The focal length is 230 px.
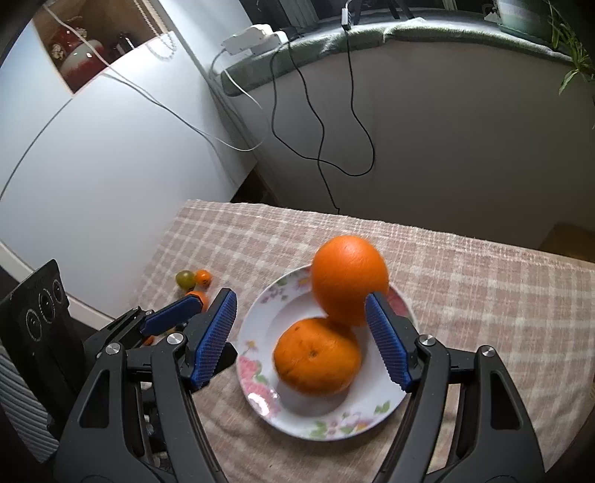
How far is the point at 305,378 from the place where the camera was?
152 mm

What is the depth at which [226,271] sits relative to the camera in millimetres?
333

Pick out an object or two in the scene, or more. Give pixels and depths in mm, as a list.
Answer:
- rough orange (318, 360): 156 mm
- plate (260, 320): 237 mm

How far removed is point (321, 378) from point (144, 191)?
1.667 ft

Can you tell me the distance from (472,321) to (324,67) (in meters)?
0.472

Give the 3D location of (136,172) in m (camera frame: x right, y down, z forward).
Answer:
(-0.362, -0.138, 0.404)

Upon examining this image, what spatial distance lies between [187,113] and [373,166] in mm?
499

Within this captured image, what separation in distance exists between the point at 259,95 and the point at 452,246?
51.5 cm

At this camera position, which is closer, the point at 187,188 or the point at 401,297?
the point at 401,297

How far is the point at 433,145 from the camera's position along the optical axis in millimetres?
407

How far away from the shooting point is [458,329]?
0.173 metres

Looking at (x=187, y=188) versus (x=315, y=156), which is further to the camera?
(x=315, y=156)

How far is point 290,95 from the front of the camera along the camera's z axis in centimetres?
44.6

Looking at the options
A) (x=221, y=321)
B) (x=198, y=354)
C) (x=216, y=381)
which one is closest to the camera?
(x=198, y=354)

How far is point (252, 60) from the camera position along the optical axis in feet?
1.335

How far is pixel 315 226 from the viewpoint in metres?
0.317

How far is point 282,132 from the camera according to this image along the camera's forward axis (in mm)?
562

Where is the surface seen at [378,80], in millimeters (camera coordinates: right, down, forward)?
(150, -294, 343)
